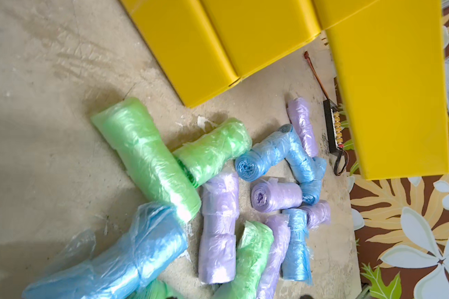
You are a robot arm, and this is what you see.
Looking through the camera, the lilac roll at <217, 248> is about 0.222 m away.
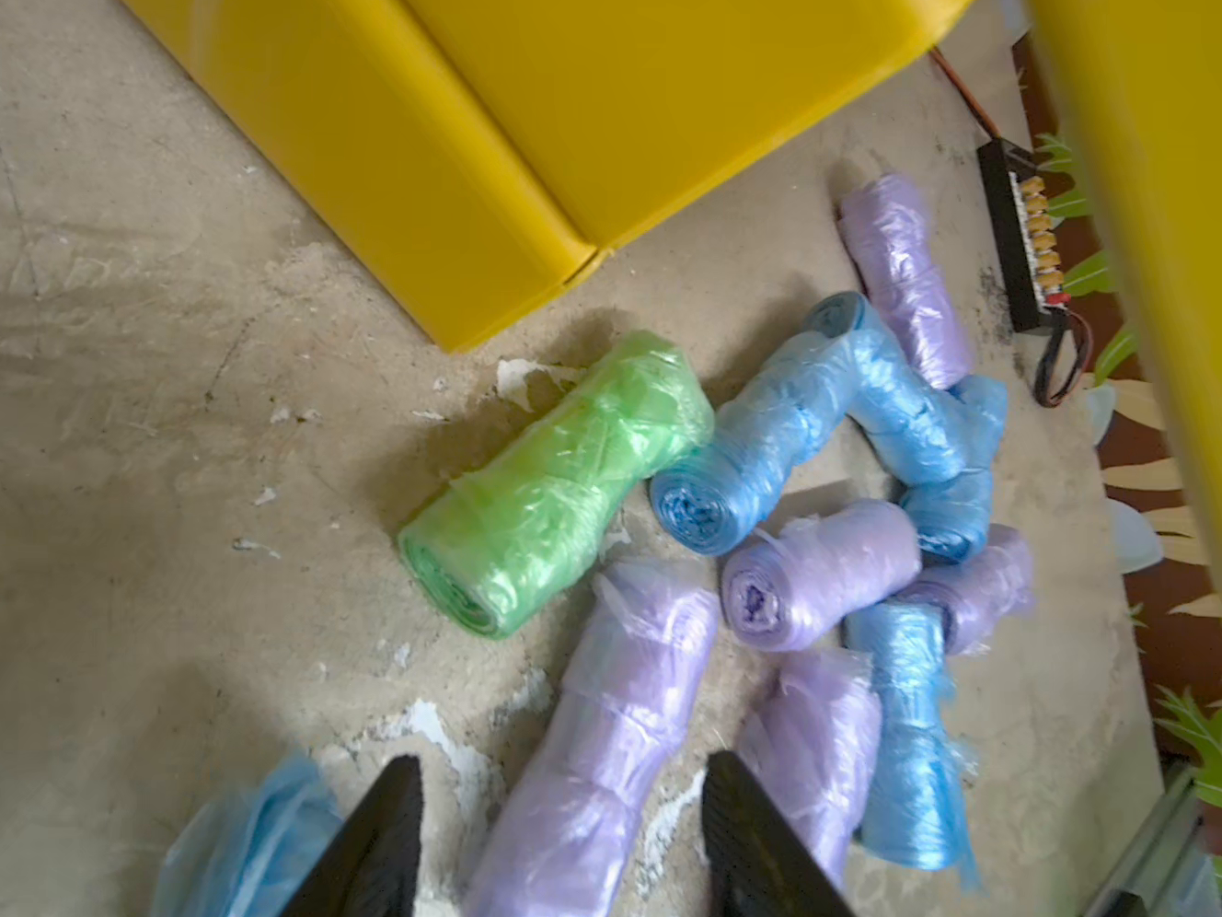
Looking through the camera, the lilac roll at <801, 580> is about 0.223 m away.
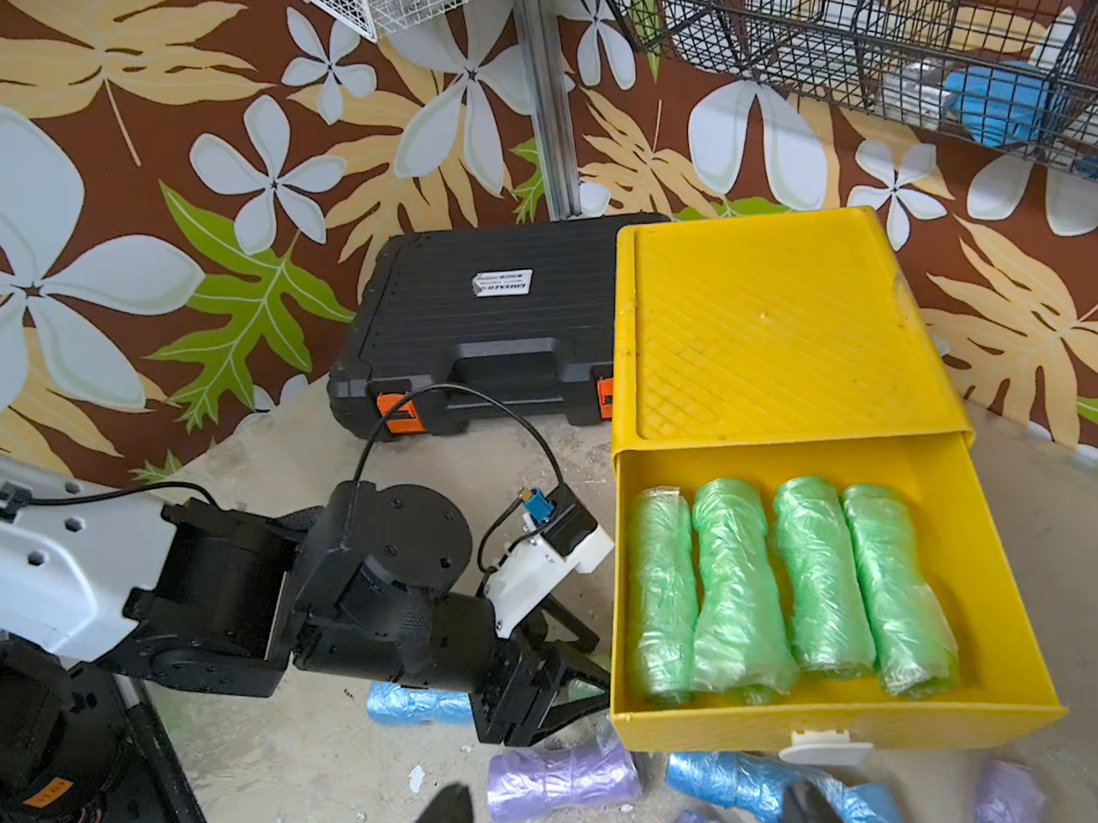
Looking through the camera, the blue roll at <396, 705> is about 0.444 m away.
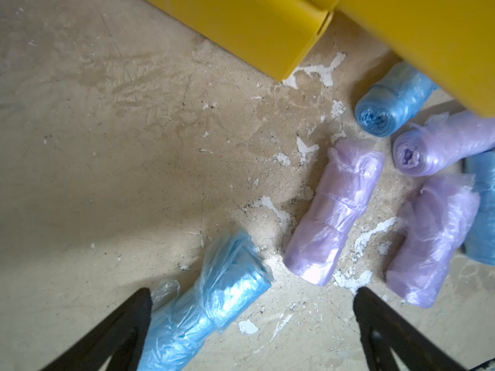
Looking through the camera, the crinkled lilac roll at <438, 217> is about 0.168 m away.
